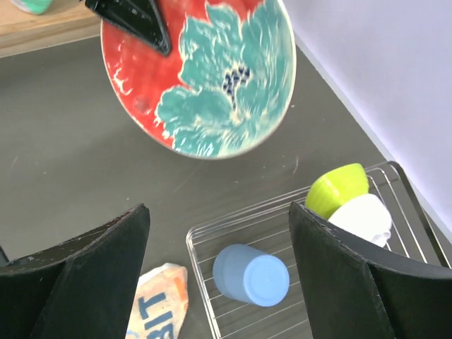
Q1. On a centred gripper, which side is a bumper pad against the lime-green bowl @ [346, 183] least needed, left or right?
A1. left

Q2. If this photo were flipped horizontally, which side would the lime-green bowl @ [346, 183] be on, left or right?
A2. left

